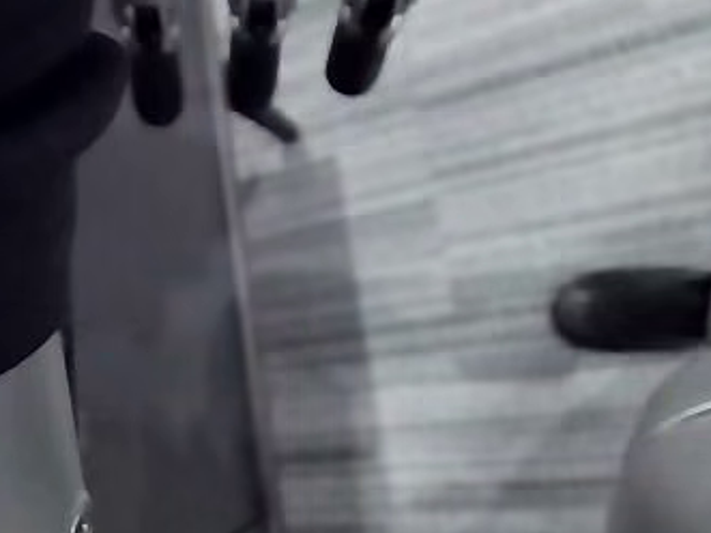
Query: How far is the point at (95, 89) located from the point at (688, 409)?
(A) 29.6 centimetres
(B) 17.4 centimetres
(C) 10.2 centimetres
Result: B
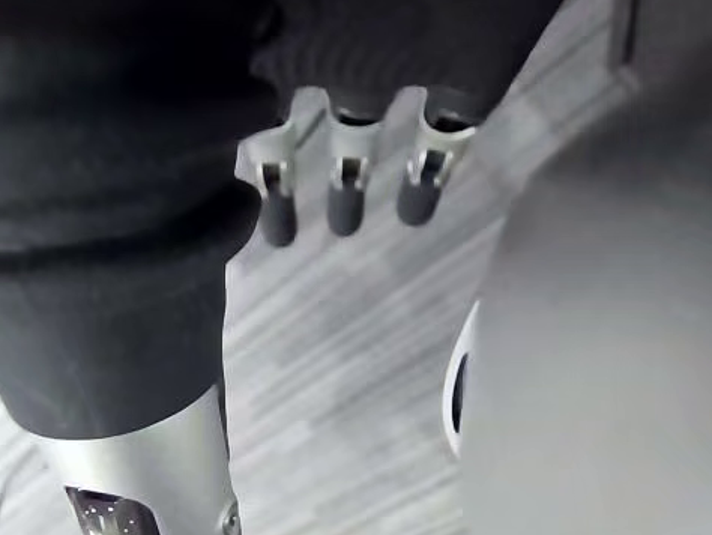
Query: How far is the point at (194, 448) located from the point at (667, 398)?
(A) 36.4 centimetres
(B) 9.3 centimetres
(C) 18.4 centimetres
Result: B
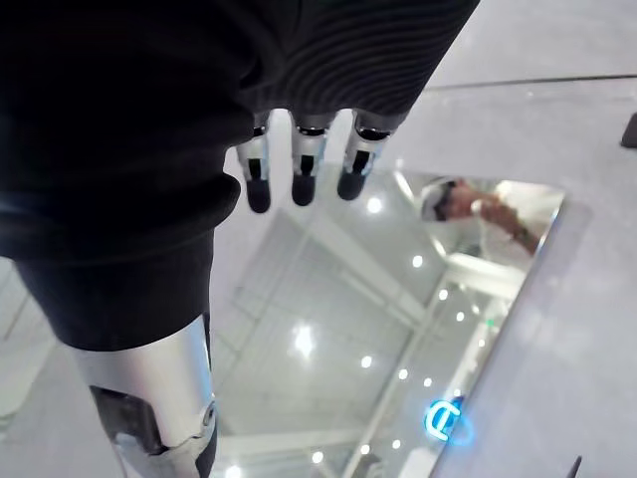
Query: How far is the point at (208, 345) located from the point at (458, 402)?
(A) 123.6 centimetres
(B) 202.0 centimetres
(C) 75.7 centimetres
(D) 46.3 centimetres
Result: D
